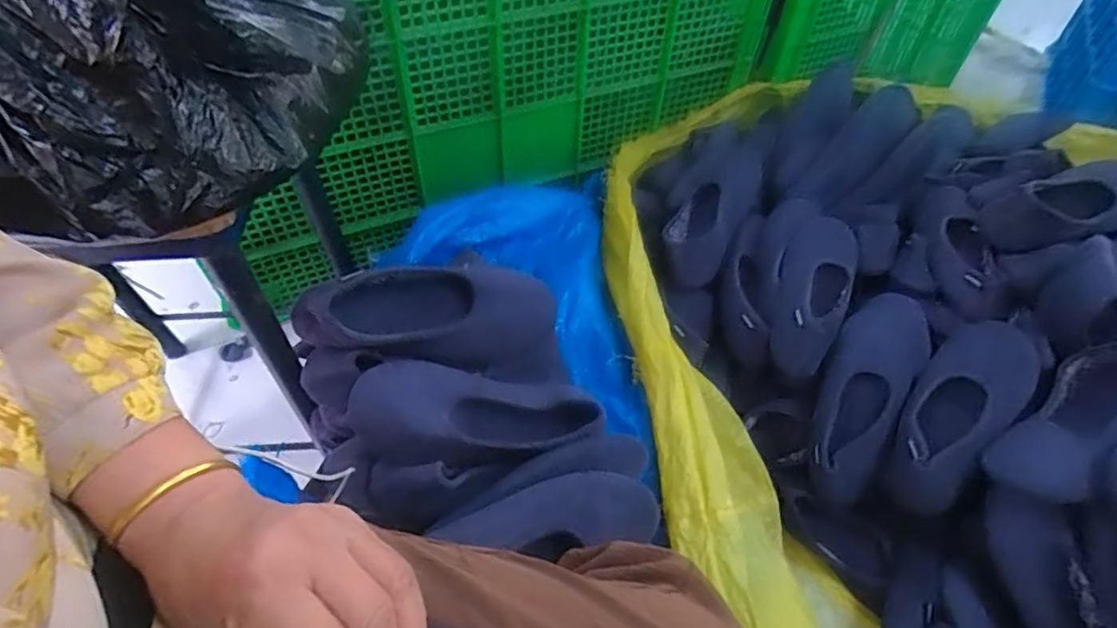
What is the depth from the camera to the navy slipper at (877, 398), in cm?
75.1
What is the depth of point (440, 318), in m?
0.557
